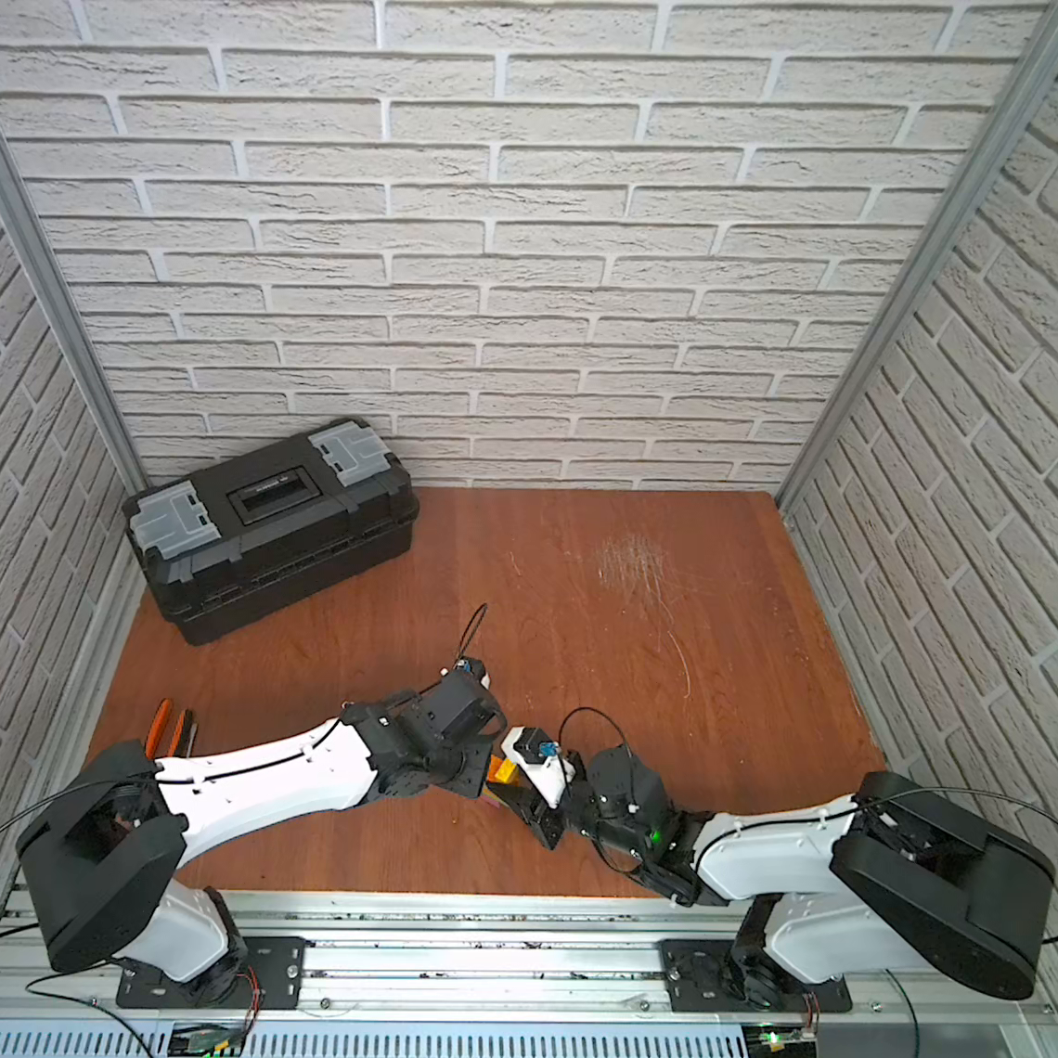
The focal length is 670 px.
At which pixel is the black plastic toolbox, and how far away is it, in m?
(230, 559), 0.926 m
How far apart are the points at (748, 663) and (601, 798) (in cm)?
46.2
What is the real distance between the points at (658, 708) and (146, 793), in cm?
73.1
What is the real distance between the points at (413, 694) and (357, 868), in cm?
30.4
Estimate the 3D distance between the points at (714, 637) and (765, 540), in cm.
25.0
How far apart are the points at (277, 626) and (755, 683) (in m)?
0.73
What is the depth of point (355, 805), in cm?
58.7
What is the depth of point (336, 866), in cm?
83.5
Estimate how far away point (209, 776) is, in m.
0.48
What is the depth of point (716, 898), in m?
0.64
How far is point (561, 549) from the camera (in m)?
1.16
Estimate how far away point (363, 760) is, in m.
0.56
